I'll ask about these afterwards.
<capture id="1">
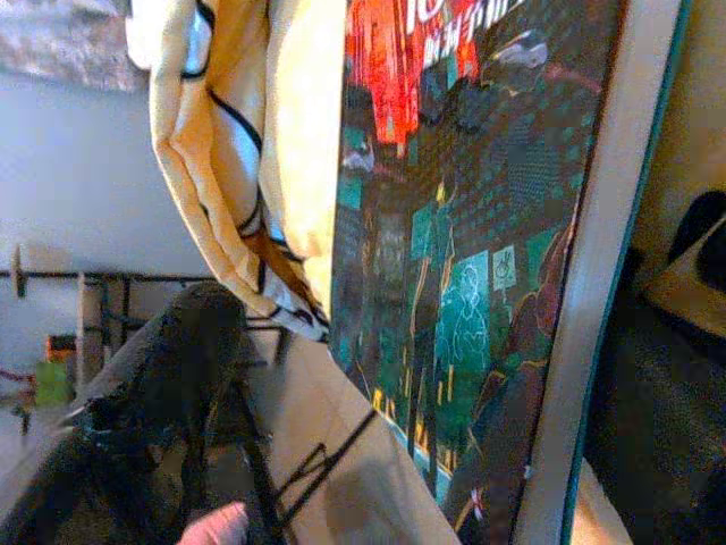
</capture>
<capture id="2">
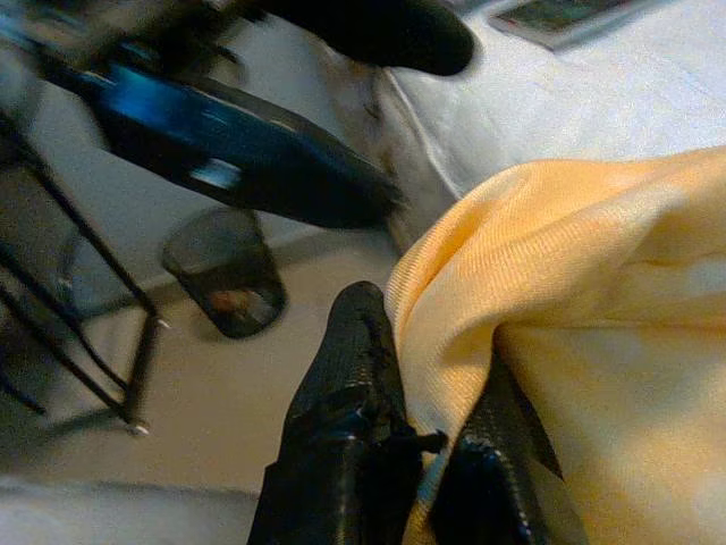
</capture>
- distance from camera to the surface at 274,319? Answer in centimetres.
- 103.1 cm
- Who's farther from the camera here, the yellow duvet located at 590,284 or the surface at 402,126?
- The surface at 402,126
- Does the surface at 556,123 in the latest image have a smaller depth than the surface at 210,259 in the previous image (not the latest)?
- Nope
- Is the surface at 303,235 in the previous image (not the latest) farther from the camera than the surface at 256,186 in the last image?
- Yep
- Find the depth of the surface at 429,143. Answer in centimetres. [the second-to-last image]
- 12.5 cm
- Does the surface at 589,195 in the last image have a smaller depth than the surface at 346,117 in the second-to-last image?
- Yep
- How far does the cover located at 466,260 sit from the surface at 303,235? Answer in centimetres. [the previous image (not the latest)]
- 15.8 cm
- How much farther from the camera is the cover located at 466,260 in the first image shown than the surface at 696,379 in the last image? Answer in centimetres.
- 2.2 cm
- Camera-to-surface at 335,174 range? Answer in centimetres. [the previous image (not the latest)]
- 21.4 cm
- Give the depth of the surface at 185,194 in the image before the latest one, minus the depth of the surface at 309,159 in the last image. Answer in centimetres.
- 18.5 cm
